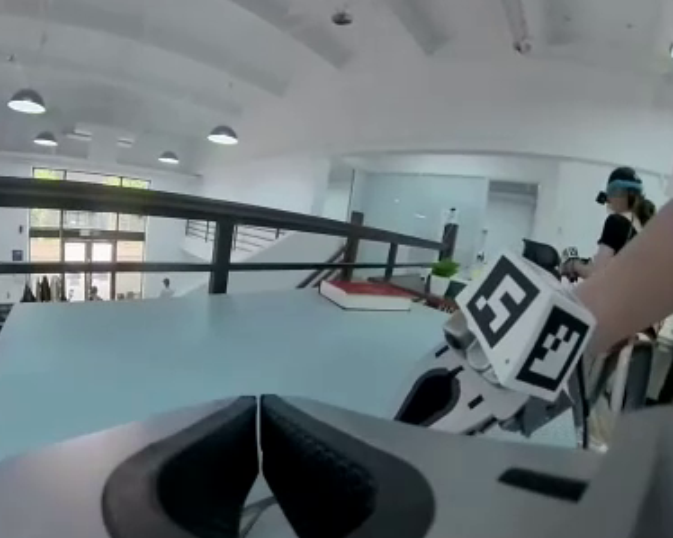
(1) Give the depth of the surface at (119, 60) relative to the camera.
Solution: Approx. 286.7 centimeters.
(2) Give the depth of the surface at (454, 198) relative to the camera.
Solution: Approx. 522.6 centimeters.
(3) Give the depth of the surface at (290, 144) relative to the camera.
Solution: Approx. 520.0 centimeters.
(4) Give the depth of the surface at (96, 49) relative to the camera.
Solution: Approx. 241.5 centimeters.
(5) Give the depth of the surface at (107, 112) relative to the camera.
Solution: Approx. 378.2 centimeters.
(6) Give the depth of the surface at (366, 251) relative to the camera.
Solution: Approx. 449.8 centimeters.
